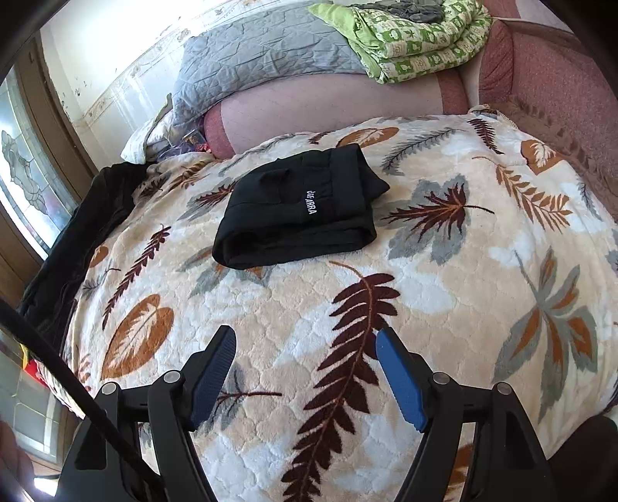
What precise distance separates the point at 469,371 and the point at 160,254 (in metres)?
0.439

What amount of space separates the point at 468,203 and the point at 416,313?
0.164m

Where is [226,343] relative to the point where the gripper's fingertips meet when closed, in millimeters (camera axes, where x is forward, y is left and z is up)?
(-26, 38, 0)

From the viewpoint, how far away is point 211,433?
0.149 m

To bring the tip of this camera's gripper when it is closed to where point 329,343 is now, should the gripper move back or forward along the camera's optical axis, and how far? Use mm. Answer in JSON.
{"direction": "forward", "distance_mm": 51}

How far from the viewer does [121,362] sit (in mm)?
217

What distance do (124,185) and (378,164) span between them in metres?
0.786

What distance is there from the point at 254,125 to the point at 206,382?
2.181ft

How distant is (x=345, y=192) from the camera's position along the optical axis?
257 mm

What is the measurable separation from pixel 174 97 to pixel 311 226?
0.683 meters

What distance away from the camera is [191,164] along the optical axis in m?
0.612

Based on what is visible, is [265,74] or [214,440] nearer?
[214,440]

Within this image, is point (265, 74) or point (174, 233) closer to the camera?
point (174, 233)

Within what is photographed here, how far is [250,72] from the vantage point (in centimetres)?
46.6

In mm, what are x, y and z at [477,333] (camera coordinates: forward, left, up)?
(143, -132, -52)

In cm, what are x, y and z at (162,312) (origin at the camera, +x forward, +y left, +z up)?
(25.6, 17.8, -5.8)

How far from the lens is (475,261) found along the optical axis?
0.183 meters

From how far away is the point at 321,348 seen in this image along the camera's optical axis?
0.179 m

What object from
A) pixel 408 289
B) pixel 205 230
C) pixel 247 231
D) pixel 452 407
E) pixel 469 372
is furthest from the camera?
pixel 205 230

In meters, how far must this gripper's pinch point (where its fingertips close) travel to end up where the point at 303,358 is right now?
0.060

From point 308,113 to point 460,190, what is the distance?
1.510 feet

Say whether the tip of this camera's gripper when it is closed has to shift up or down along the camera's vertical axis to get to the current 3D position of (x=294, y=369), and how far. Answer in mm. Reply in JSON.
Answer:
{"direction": "down", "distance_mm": 44}

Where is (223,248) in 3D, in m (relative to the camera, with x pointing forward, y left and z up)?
(0.250, 0.090, 0.019)

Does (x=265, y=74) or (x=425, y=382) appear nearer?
(x=425, y=382)

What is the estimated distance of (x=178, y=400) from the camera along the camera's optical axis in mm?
63

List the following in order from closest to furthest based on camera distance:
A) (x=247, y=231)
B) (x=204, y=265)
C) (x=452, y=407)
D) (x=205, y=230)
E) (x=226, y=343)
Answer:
1. (x=452, y=407)
2. (x=226, y=343)
3. (x=247, y=231)
4. (x=204, y=265)
5. (x=205, y=230)

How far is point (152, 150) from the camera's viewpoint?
0.631m
